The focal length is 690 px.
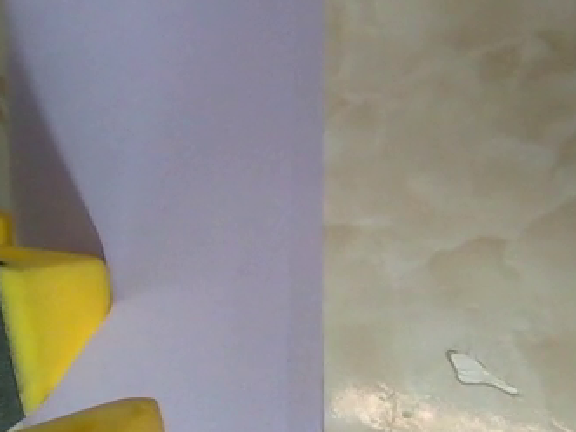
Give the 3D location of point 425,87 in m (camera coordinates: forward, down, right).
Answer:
(0.148, -0.028, 0.030)

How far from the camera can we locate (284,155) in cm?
17.2

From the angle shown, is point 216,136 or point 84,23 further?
point 84,23

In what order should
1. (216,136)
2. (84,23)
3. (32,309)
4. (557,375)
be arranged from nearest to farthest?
(557,375), (32,309), (216,136), (84,23)

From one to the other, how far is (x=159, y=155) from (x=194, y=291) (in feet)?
0.126

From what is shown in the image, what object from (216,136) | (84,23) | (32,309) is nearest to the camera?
(32,309)

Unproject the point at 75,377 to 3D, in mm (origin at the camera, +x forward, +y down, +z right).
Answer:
(220, 48, -63)

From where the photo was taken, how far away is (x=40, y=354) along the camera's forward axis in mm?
163

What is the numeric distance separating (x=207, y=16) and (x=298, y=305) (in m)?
0.078

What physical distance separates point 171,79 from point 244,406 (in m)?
0.091

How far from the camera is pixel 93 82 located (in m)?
0.205

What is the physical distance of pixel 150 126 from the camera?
0.635 feet

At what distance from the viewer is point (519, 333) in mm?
143

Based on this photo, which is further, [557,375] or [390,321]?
[390,321]

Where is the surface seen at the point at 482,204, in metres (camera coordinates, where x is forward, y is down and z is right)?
(0.143, -0.002, 0.042)

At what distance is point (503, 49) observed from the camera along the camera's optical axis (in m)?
0.136

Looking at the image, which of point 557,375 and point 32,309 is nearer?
point 557,375

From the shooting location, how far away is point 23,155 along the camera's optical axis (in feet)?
0.753

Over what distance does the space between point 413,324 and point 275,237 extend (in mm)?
42

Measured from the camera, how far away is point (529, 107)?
0.134m

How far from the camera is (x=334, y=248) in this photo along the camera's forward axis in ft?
0.551

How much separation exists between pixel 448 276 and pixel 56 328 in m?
0.091

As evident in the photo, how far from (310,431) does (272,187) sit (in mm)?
64
